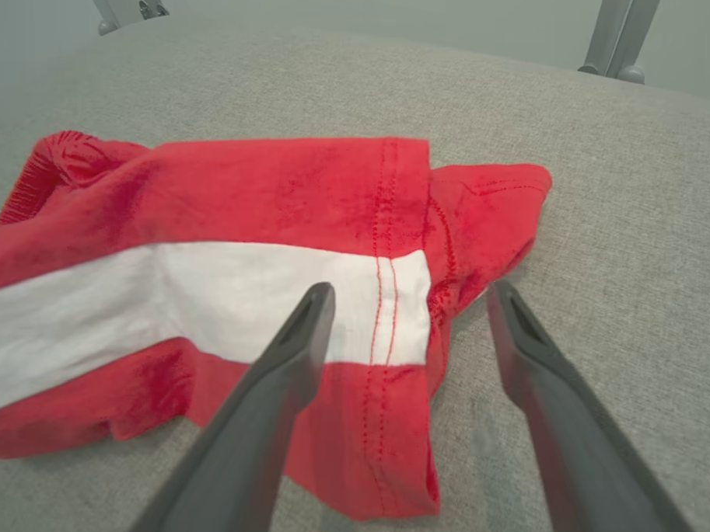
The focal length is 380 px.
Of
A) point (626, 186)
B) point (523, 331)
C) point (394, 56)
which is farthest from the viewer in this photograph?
point (394, 56)

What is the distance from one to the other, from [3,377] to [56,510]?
0.230 ft

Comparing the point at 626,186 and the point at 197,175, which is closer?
the point at 197,175

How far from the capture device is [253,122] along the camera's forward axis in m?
0.288

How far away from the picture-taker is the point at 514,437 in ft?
0.459

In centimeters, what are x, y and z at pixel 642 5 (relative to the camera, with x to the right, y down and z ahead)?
(39.4, -36.1, 47.0)

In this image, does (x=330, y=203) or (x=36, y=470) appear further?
(x=36, y=470)

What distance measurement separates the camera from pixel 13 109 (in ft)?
1.228

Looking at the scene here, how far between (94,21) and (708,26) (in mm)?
1145

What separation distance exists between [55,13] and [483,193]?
1.033 meters

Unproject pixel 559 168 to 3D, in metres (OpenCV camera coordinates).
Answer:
(0.122, -0.058, 0.217)

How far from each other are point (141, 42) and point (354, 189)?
445 mm

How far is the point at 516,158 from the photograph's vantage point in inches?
8.91

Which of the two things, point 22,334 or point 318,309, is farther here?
point 22,334

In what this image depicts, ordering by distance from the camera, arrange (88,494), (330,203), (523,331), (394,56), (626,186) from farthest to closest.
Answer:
(394,56)
(626,186)
(88,494)
(330,203)
(523,331)

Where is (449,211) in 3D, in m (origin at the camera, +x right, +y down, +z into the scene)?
(0.039, -0.022, 0.155)

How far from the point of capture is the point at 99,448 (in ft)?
0.569

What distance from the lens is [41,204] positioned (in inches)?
9.19

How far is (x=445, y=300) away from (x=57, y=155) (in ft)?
0.712

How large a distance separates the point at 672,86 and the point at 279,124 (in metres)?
0.605

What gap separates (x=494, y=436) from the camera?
0.141 meters

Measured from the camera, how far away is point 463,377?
0.510 ft

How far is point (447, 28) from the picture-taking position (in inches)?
24.86
